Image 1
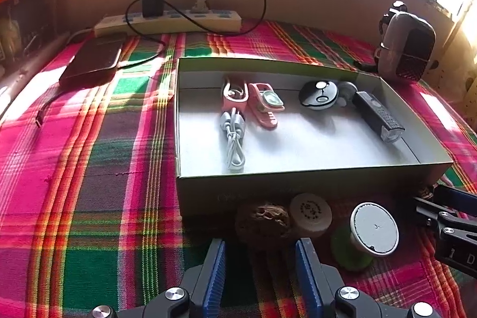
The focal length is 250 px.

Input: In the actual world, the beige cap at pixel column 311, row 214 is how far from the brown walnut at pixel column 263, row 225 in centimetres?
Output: 3.2
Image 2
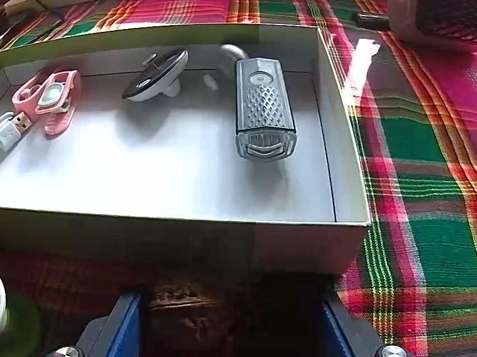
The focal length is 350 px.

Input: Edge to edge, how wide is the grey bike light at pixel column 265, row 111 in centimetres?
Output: 2.6
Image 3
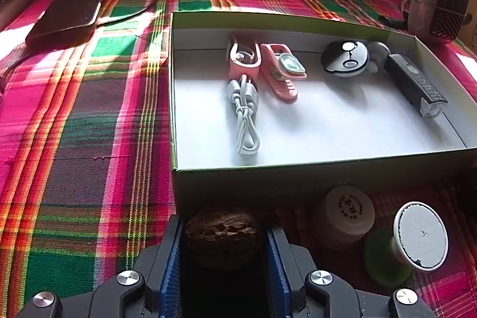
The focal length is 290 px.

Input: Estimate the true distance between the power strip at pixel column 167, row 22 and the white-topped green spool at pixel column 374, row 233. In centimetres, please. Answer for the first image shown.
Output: 40.9
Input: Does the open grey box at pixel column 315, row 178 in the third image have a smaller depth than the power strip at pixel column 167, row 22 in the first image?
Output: Yes.
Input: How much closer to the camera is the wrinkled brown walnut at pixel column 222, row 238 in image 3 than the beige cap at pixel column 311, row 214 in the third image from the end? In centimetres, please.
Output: 3.8
